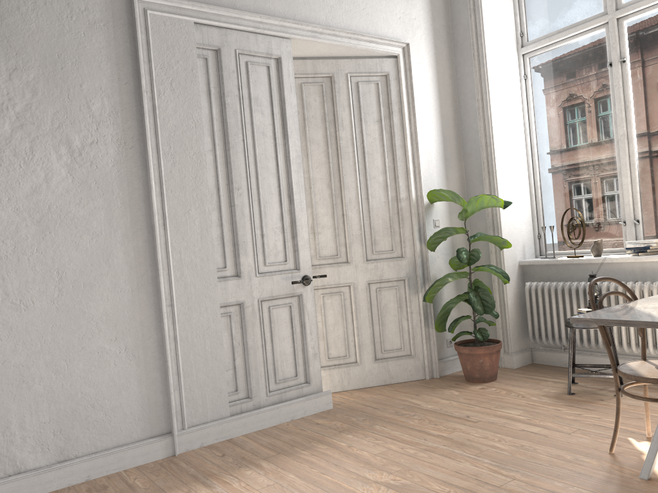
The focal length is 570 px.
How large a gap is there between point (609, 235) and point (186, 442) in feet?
12.2

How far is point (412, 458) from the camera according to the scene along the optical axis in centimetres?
319

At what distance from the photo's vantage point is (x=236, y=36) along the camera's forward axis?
4.04 metres

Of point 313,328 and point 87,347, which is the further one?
point 313,328

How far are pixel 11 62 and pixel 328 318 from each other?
114 inches

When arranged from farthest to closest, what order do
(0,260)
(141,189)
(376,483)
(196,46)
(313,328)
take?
(313,328)
(196,46)
(141,189)
(0,260)
(376,483)

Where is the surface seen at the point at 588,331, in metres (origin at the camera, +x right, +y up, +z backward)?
(2.10, -0.65, -4.62)

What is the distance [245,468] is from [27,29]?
2.80 m

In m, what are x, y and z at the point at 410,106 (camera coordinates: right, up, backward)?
(0.71, 1.26, -4.95)

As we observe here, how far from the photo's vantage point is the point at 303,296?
4263 millimetres

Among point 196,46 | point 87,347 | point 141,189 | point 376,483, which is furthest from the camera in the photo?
point 196,46

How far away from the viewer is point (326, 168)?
480cm

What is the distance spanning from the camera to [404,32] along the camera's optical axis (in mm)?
4979

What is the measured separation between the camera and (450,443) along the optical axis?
337 cm

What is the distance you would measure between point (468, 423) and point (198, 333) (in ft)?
6.09

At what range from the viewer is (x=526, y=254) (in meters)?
5.25

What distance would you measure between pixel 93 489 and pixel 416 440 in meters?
1.87

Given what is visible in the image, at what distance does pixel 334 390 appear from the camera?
477cm

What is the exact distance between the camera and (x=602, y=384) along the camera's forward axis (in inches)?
169

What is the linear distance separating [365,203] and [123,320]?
2.26 m

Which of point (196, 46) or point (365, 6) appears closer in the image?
point (196, 46)

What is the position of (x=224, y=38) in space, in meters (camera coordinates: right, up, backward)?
(-0.73, 1.49, -3.98)

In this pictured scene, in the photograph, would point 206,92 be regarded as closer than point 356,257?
Yes
